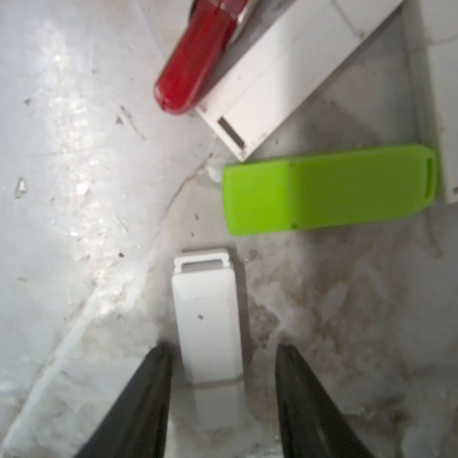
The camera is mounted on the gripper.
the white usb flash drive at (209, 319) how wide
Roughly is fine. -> about 2 cm
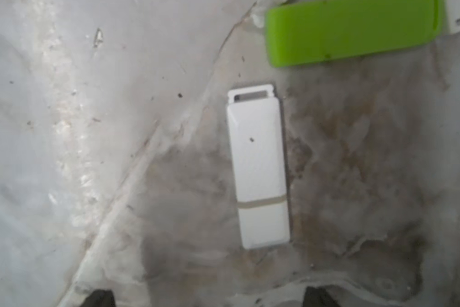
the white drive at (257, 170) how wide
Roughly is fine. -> about 2 cm
